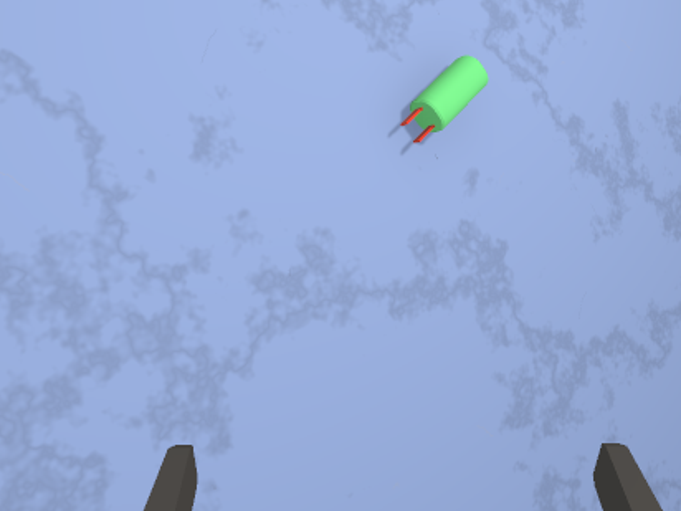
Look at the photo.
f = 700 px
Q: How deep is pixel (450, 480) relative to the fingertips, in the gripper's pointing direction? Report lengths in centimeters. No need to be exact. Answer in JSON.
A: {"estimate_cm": 19}
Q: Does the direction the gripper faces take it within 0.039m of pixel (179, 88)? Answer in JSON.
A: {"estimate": false}
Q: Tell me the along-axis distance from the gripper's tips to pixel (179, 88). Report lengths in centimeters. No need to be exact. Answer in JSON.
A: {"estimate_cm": 25}
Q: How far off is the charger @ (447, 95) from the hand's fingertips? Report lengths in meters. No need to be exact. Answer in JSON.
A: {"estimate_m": 0.30}
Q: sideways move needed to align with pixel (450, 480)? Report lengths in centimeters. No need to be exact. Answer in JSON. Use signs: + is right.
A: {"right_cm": 5}
